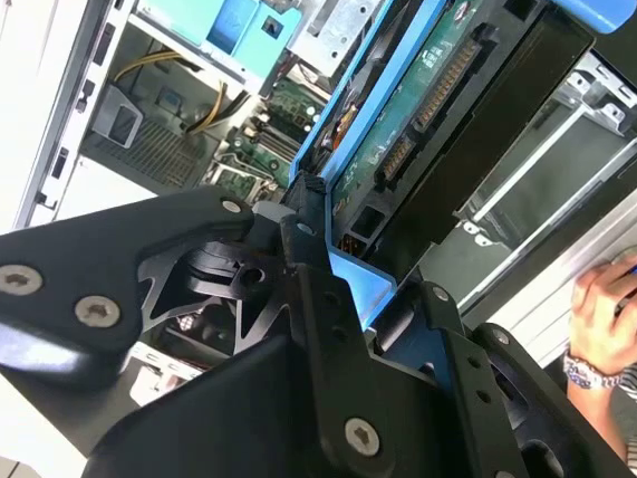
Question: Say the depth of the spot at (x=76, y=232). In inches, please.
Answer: About 3.1 inches.

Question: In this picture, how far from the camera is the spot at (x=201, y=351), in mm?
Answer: 415 millimetres or so.

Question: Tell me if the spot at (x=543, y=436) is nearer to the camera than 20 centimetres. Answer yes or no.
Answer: yes

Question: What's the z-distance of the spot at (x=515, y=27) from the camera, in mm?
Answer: 104 millimetres, roughly.

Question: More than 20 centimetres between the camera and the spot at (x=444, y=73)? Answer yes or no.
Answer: no

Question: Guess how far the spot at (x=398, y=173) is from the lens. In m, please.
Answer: 0.126 metres.

